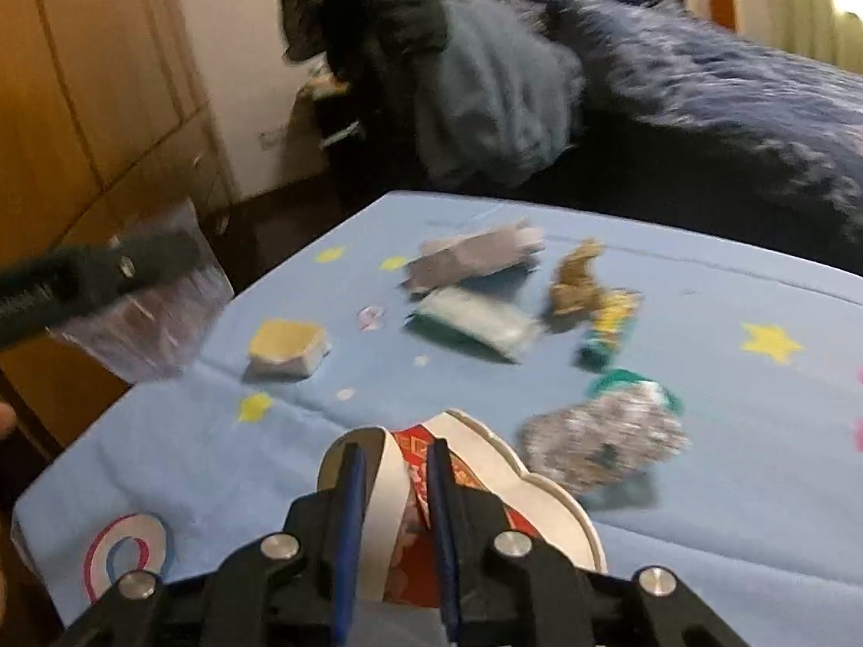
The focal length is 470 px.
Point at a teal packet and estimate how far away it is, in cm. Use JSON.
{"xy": [473, 321], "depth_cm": 31.7}
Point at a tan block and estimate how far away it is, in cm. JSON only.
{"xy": [288, 349], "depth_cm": 32.3}
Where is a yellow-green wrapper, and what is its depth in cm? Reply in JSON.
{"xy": [611, 326], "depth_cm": 28.7}
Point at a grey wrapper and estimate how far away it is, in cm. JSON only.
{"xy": [473, 255], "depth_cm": 33.9}
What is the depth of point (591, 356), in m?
0.279
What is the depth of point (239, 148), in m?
2.025
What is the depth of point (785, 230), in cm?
46.7
